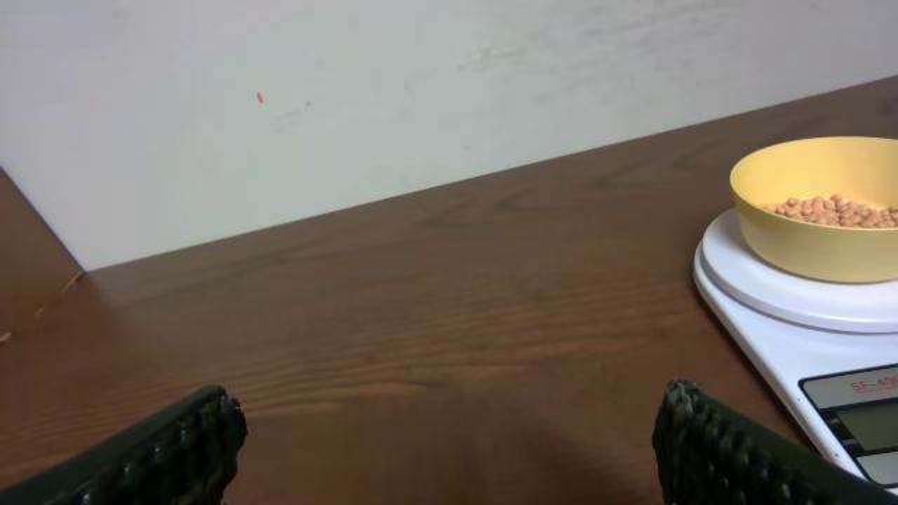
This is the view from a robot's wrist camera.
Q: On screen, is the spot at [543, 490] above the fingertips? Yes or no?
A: No.
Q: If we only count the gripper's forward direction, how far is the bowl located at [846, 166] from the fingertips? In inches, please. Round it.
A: 9 inches from the fingertips.
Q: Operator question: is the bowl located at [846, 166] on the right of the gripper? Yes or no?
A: Yes
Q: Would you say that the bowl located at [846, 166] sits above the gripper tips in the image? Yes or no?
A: Yes.
